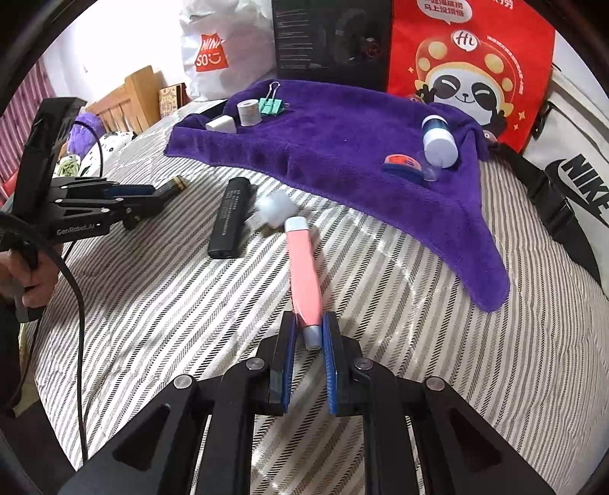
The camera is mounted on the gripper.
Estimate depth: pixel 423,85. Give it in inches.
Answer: 9.0 inches.
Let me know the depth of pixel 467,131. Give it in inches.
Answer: 7.9 inches.
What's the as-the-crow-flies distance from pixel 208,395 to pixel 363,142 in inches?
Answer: 10.1 inches.
